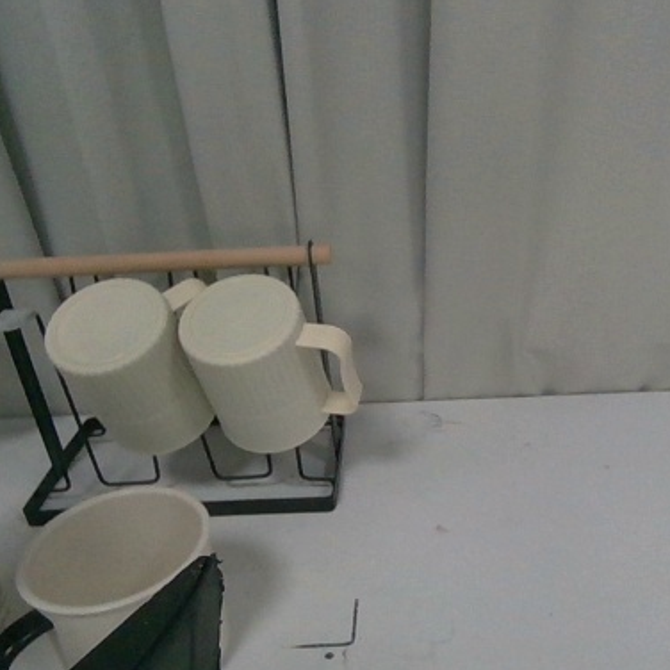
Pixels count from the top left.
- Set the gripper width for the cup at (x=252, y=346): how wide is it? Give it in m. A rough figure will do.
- About 0.09 m, judging by the image.
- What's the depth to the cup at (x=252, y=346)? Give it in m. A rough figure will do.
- I'd say 0.41 m.
